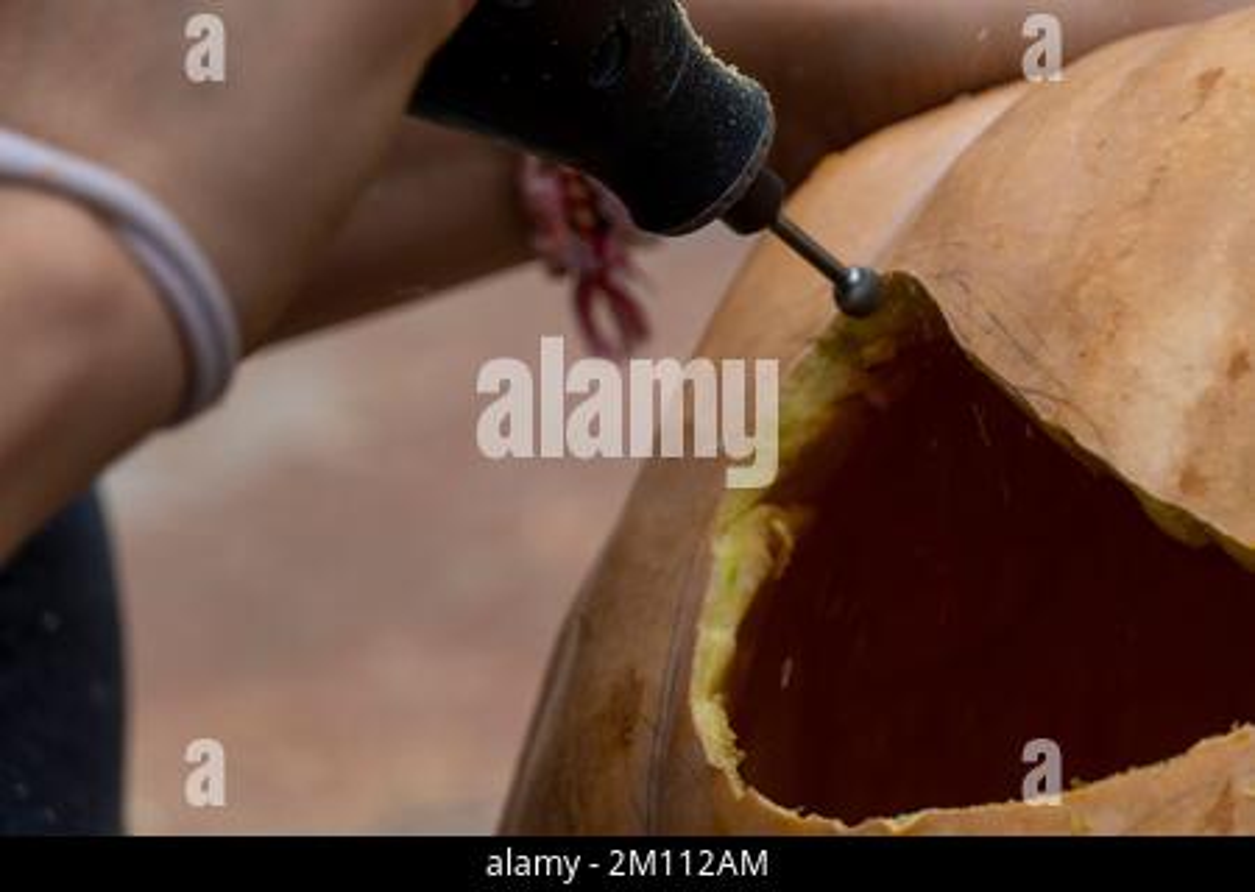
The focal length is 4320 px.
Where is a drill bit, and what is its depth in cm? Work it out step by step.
Pixel: (832, 268)
Endpoints: (773, 221), (879, 308)
Span in pixels = √((879 - 773)² + (308 - 221)²) = 137 px
True span ≈ 2.2 cm
Depth = focal length · true span / span in pixels = 4320 · 2.2 / 137 = 69.4 cm
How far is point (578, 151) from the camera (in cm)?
63.6
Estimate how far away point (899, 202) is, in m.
0.738
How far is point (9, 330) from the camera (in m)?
0.528
